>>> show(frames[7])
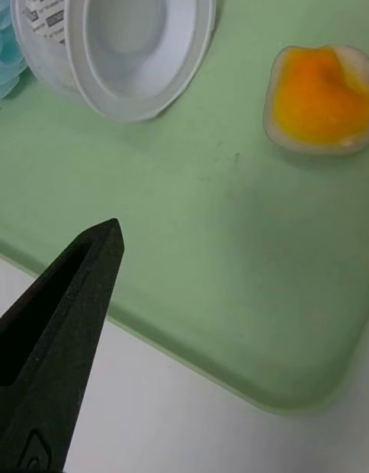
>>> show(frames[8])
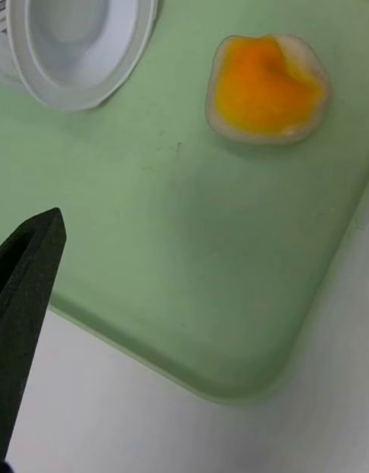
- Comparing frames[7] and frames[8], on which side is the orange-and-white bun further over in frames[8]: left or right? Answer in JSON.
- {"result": "left"}
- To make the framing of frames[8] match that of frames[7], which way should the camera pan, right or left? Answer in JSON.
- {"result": "left"}
